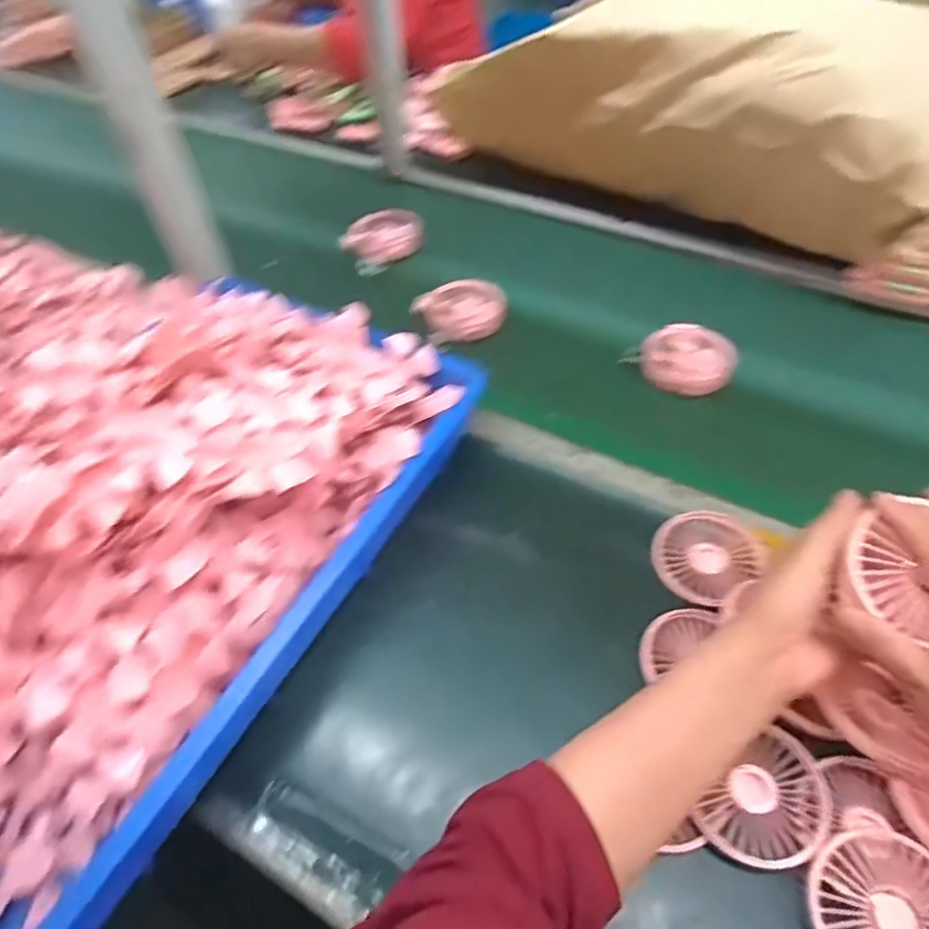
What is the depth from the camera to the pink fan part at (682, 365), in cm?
69.7
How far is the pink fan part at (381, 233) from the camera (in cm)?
87.1
